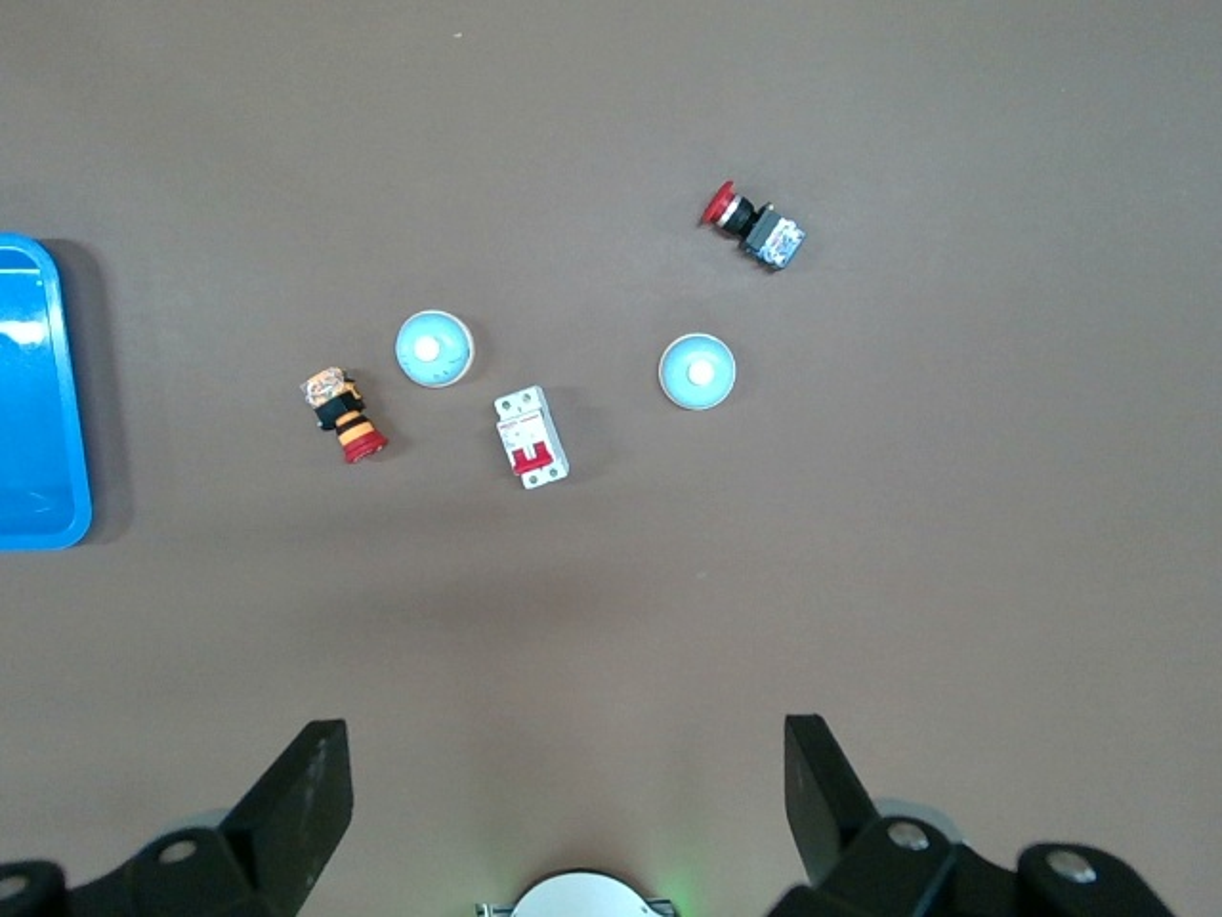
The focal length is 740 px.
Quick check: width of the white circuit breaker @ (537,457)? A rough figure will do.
~40 mm
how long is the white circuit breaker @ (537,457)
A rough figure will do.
~76 mm
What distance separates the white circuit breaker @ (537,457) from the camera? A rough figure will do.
~577 mm
